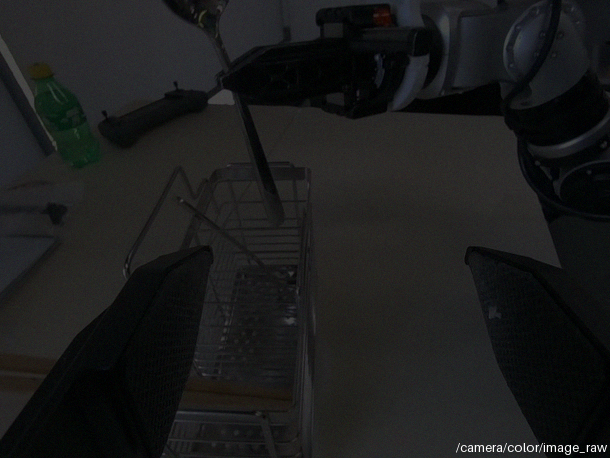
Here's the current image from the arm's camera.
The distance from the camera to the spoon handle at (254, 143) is 22.5 cm.
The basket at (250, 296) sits 36.3 cm from the camera.
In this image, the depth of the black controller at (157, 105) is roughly 73.3 cm.
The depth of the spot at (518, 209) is 46.7 cm.
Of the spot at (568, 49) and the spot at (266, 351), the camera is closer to the spot at (568, 49).
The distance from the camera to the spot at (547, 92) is 25.2 cm.
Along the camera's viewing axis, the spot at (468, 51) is 23.5 cm out.
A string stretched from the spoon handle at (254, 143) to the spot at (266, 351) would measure 18.7 cm.
